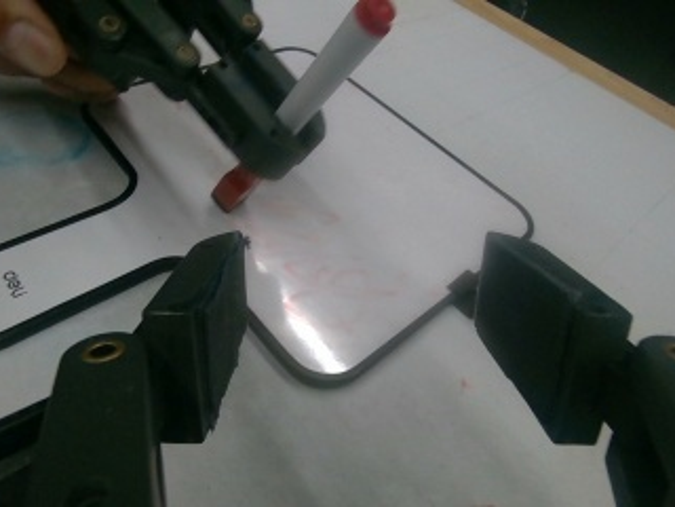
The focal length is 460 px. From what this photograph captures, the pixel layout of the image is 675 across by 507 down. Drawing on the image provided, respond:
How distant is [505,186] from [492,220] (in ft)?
0.12

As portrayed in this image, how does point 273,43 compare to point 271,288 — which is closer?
point 271,288

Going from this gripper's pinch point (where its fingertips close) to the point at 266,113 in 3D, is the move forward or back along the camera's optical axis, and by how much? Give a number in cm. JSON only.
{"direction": "forward", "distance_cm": 3.6}

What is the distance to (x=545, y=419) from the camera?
0.08 metres

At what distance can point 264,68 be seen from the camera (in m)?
0.16

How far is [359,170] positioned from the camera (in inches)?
9.59

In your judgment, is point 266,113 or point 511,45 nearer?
point 266,113

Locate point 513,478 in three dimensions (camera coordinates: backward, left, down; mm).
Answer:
(-159, -61, 77)

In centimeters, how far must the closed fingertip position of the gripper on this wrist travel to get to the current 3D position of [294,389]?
6.8

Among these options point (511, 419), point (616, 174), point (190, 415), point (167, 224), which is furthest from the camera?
point (616, 174)

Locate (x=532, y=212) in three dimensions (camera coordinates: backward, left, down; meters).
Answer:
(-0.257, -0.108, -0.023)

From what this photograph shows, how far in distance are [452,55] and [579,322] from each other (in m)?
0.34

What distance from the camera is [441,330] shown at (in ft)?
0.63

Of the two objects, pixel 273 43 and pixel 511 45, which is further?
pixel 511 45

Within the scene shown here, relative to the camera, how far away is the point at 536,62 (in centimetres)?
39.1

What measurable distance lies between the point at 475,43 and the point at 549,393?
0.38 meters

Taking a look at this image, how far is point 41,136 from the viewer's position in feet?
0.72

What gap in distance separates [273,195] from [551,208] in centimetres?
15.9

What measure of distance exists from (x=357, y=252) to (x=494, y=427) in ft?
0.29

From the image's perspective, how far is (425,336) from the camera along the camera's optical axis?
0.19 meters

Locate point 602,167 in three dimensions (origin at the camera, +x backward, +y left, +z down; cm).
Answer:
(-30.2, -17.3, -5.6)

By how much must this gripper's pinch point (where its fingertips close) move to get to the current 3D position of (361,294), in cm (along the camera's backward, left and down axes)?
(-7.8, -0.4, 1.1)

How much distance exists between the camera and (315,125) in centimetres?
15.7

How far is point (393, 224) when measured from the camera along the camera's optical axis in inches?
8.74

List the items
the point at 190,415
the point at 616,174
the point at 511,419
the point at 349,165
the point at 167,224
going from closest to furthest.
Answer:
the point at 190,415 → the point at 511,419 → the point at 167,224 → the point at 349,165 → the point at 616,174

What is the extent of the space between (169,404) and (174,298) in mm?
17

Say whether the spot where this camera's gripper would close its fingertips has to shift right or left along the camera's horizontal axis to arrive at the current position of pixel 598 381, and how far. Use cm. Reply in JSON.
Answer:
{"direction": "right", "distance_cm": 3.7}
